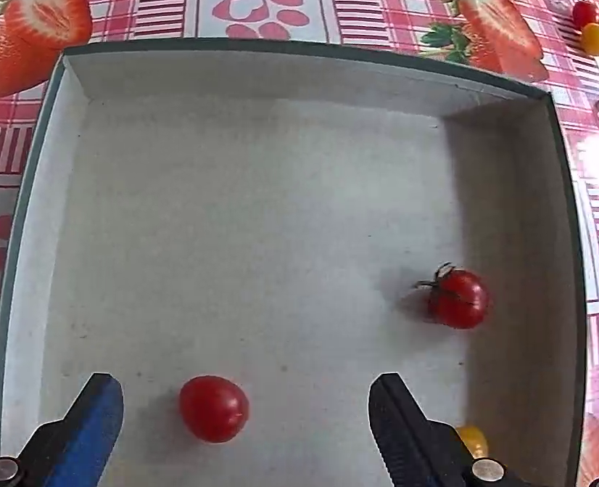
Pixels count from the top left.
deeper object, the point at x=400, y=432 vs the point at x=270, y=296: the point at x=270, y=296
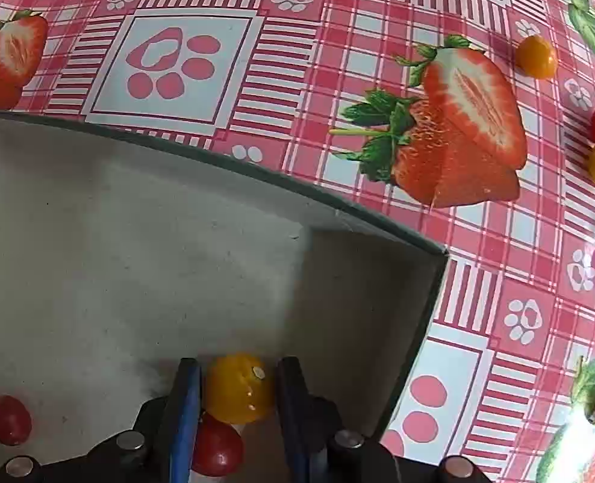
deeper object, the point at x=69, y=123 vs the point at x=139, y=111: the point at x=139, y=111
